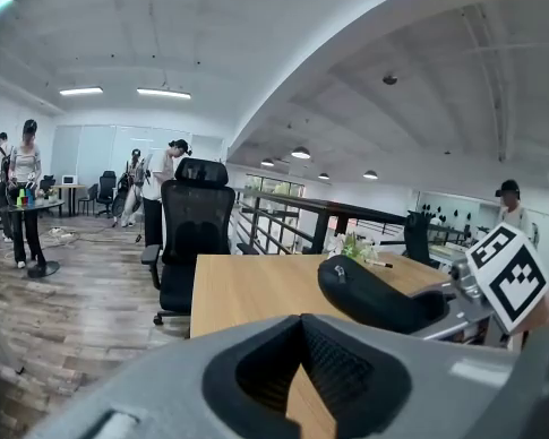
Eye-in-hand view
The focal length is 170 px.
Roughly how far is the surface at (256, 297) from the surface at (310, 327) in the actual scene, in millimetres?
~347 mm
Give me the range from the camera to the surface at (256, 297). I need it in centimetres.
~39.9 cm
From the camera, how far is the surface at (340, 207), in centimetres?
~88.1 cm
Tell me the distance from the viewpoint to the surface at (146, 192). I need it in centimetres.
~195.0 cm
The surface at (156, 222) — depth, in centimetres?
~205.1 cm
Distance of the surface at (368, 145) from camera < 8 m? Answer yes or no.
Yes
